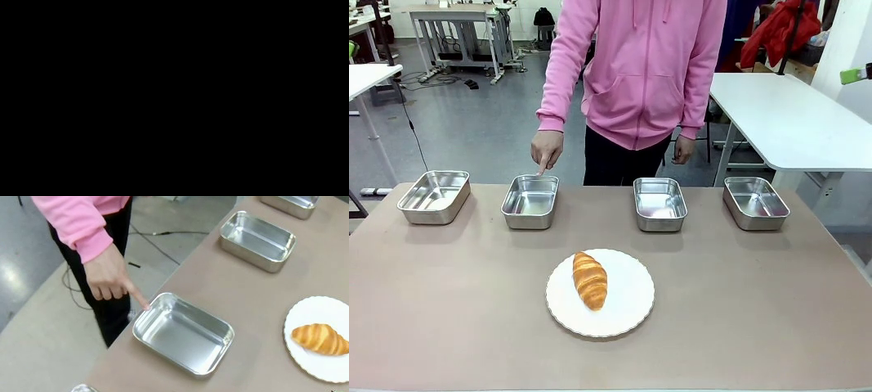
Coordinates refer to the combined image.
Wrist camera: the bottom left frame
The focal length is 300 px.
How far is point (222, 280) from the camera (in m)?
0.727
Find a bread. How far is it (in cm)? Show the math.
Pixel: (322, 339)
Edge pixels: (320, 354), (322, 323)
Span in pixels = √((322 − 320)² + (354 − 323)²) = 31 px
Physical span ≈ 6.8 cm
Depth = focal length × physical span / span in pixels = 300 × 6.8 / 31 = 65.8 cm
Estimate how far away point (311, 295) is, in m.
0.734
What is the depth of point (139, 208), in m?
2.096
